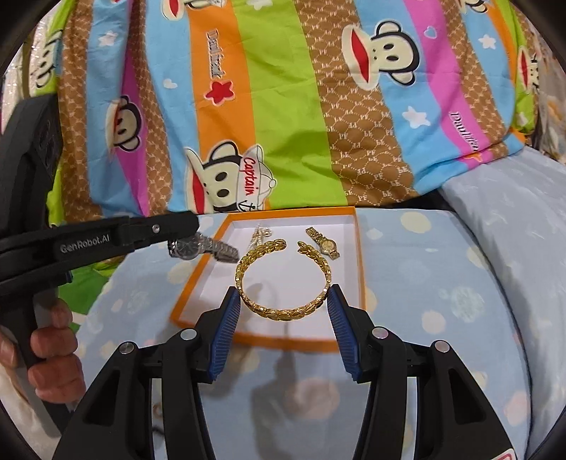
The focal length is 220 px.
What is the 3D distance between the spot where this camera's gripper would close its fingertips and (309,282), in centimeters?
13.4

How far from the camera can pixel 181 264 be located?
0.33 meters

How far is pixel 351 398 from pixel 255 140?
454mm

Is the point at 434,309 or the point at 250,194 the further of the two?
the point at 250,194

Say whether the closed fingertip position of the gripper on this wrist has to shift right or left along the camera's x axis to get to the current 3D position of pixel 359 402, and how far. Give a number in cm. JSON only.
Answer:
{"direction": "right", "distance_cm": 6.3}

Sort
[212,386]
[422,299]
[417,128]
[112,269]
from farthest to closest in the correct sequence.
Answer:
[112,269]
[417,128]
[422,299]
[212,386]

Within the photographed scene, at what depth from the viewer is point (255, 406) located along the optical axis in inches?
6.11

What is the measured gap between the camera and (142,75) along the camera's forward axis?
1.332 ft

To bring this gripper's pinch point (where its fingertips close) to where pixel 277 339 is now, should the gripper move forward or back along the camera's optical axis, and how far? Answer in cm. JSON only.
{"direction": "forward", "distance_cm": 5.3}

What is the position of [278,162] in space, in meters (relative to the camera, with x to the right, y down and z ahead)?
(-0.011, -0.154, 0.432)

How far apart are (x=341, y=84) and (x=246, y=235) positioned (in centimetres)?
36.8

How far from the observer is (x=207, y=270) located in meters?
0.29

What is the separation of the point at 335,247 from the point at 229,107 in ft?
1.24

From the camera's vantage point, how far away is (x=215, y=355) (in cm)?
7.0

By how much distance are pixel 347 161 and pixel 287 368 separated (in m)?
0.37

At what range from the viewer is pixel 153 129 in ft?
1.59

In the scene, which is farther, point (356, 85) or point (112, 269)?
point (112, 269)

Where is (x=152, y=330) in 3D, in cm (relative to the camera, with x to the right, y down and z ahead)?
(-17.8, 12.5, 23.8)

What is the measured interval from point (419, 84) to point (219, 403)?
2.157ft

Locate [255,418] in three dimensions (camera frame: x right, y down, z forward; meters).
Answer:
(-0.026, 0.160, 0.146)

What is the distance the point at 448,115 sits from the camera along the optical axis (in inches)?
13.40

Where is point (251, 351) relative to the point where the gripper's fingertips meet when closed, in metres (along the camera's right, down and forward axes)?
(-0.034, 0.078, 0.072)

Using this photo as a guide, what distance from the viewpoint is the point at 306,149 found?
41.4 centimetres

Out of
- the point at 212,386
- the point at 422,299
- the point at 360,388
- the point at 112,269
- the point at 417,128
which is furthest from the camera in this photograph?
the point at 112,269

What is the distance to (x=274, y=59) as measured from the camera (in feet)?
1.22

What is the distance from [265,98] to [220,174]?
0.19 meters

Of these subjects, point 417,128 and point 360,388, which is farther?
point 417,128
